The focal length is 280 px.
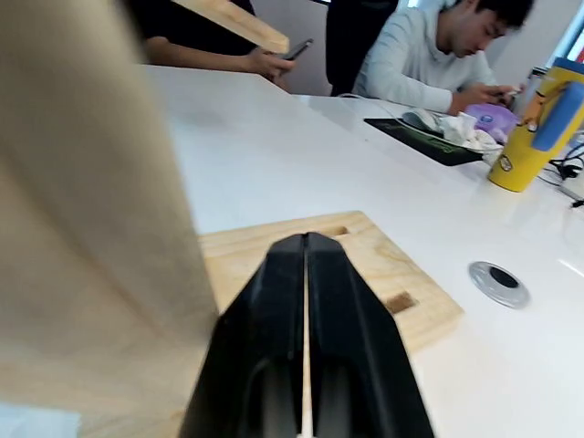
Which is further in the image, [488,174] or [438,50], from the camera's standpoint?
[438,50]

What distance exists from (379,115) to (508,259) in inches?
21.59

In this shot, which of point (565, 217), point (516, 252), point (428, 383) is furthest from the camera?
point (565, 217)

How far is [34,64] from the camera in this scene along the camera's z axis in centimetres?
4.3

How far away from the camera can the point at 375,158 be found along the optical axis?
19.35 inches

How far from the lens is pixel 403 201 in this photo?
0.386 m

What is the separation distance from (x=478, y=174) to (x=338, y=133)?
28.7 cm

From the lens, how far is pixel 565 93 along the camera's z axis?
402 mm

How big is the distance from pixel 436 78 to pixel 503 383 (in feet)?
3.917

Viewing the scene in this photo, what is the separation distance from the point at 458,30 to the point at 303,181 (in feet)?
3.238

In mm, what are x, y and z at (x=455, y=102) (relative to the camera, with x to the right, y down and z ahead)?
(521, -425, 917)

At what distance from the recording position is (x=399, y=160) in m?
0.514

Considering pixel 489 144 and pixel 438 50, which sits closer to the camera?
pixel 489 144

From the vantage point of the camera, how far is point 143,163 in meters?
0.062

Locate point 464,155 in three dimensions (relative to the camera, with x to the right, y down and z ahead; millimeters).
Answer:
(375, -170, 623)

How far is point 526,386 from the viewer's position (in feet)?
0.650

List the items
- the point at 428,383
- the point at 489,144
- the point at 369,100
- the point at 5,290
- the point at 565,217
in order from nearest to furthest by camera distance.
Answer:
the point at 5,290, the point at 428,383, the point at 565,217, the point at 489,144, the point at 369,100

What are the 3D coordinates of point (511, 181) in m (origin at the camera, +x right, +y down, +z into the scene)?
(0.388, -0.091, 0.504)

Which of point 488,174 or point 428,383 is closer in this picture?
point 428,383

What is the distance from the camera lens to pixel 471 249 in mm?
323

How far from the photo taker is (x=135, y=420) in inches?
4.74

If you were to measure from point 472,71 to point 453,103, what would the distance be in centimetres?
37.7

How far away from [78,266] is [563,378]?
31.1 cm
